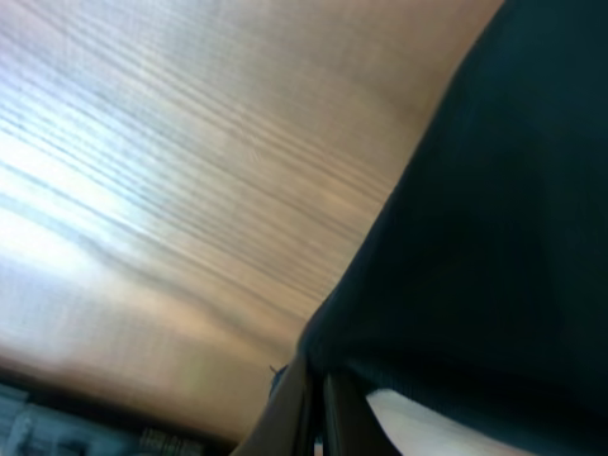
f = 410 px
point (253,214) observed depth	0.24m
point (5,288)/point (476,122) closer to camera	Point (476,122)
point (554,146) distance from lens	0.20m
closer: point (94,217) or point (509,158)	Point (509,158)
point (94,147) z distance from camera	0.22m
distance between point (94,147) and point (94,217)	0.04m
